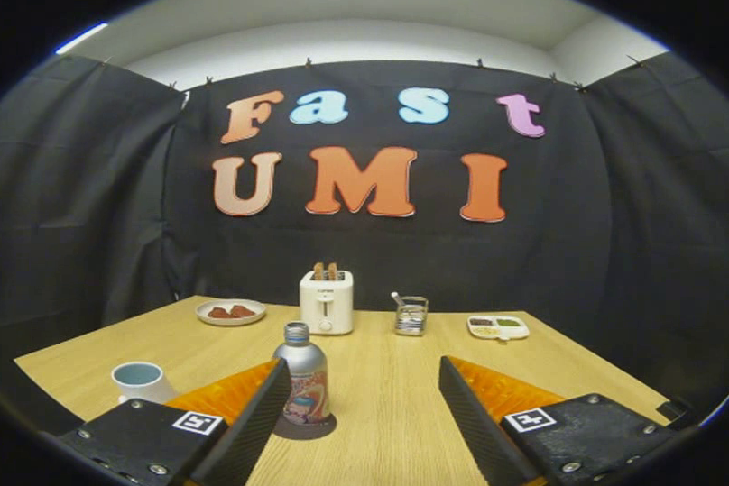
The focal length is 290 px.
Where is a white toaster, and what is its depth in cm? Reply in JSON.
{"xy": [327, 301], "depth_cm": 74.0}
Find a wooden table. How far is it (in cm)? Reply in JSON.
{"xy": [393, 430], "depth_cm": 34.7}
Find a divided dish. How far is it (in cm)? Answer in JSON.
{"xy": [498, 326], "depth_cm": 76.5}
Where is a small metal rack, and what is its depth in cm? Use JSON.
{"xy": [410, 316], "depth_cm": 77.9}
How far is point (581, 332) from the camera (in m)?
0.871
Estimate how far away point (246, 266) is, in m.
1.080
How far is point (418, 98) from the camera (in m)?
0.942
